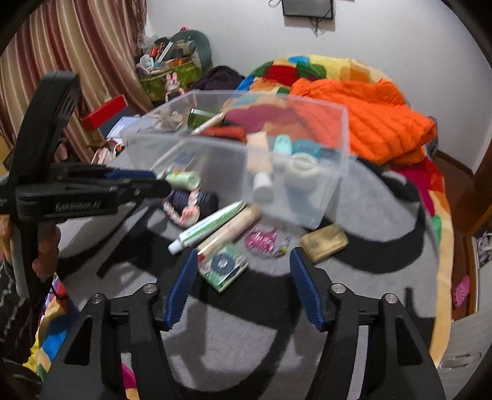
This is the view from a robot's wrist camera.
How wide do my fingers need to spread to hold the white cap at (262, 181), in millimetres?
I'd say 18mm.
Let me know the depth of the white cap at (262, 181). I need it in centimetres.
15.5cm, roughly.
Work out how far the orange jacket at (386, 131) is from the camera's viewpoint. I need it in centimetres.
The orange jacket at (386, 131) sits about 32.6cm away.
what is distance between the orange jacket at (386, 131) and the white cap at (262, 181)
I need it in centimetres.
Best guess: 39.9cm.
